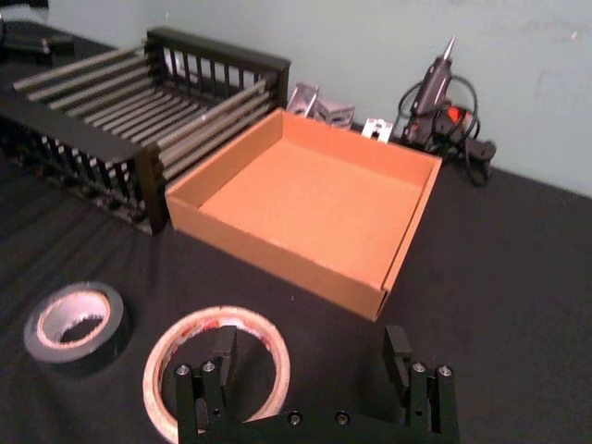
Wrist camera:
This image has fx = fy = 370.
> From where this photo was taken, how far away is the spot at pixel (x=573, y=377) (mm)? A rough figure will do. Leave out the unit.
257
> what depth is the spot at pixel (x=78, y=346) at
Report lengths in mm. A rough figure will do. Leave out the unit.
223
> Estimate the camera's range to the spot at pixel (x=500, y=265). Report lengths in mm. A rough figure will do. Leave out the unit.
333
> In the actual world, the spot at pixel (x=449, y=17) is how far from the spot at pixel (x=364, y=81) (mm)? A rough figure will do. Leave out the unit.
124
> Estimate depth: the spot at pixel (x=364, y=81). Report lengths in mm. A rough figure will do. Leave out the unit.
490
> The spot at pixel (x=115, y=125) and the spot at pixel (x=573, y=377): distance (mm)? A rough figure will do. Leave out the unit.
517
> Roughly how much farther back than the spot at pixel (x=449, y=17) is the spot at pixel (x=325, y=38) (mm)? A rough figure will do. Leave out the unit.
84
